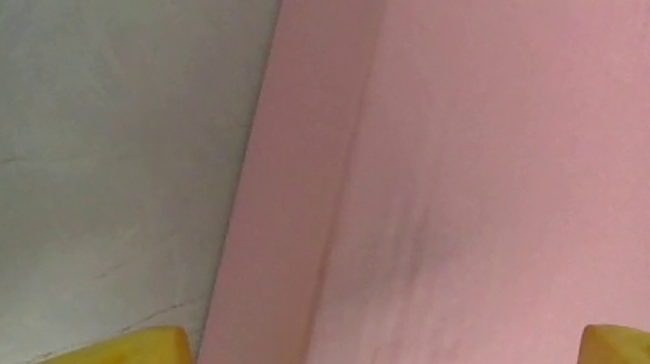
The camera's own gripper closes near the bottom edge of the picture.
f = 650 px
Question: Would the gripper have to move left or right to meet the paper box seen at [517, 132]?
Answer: right

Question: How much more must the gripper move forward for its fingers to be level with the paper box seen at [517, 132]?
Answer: 33mm

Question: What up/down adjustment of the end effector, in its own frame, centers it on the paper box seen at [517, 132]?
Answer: 20mm up

